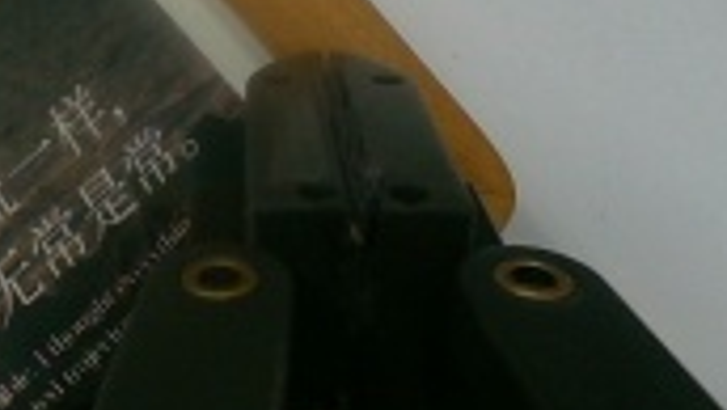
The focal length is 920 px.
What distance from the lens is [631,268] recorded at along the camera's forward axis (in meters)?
0.156

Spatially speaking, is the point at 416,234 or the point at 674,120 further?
the point at 674,120

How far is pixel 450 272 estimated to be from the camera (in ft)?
0.264

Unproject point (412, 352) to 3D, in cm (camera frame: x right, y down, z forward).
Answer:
(0.4, 1.2, 8.2)

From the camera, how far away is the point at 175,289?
0.071 meters

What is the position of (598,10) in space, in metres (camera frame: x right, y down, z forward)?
(0.043, -0.037, 0.177)

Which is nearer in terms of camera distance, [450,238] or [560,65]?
[450,238]

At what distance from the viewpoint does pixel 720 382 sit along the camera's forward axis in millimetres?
151

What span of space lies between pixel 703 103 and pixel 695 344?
45 millimetres

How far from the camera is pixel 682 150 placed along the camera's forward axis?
167 millimetres

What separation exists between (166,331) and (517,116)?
11.0cm

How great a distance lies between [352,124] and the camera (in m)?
0.092

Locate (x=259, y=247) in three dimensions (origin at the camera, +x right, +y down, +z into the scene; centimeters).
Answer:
(-0.9, 0.4, 7.9)

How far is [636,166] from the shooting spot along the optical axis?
16.4cm

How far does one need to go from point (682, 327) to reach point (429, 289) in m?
0.085

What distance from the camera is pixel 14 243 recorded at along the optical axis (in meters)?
0.105

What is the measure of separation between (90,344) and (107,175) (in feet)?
0.066

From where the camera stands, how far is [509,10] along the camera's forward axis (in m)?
0.175
